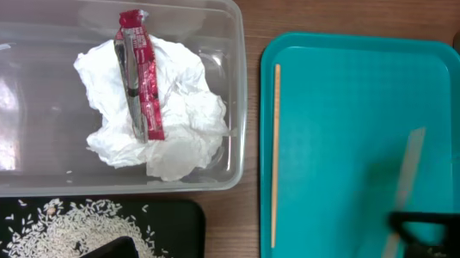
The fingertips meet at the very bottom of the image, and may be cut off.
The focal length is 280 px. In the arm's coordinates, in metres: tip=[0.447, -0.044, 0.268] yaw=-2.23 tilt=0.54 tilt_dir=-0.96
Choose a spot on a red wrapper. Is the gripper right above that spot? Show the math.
Red wrapper: at (131, 33)
Where the gripper would land: (234, 191)
Offset right in the picture: about -0.098 m
Offset up in the picture: about 0.149 m
Picture right, in the arm's axes = (cos(yaw), sin(yaw)) = (cos(-2.23), sin(-2.23)) = (-0.612, -0.790)
Picture up, in the arm's axes = (-sin(yaw), cos(yaw)) = (0.790, -0.612)
Move = offset right * picture right + offset up * picture up = -0.098 * (-0.612, -0.790) + 0.149 * (0.790, -0.612) = (0.178, -0.014) m
New position = tip + move = (0.447, -0.044) + (0.178, -0.014) = (0.625, -0.058) m
Length of the move = sqrt(0.178^2 + (-0.014)^2) = 0.179 m
Lined up (within 0.02 m)? 0.179 >= 0.02, so no
